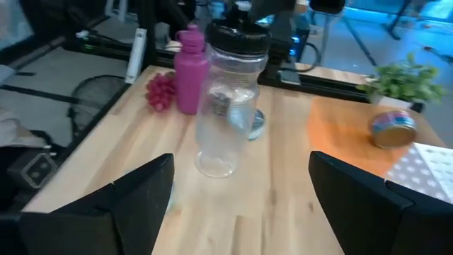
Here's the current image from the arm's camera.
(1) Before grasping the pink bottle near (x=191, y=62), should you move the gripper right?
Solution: No
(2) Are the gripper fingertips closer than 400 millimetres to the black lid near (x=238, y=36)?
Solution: Yes
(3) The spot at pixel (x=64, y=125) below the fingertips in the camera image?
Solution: No.
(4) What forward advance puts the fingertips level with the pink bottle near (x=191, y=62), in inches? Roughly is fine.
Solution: 15 inches ahead.
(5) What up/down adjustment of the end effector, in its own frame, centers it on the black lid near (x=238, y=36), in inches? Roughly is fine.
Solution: It's 2 inches up.
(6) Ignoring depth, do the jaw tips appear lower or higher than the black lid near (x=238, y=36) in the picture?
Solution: In the picture, the jaw tips appear lower than the black lid near (x=238, y=36).
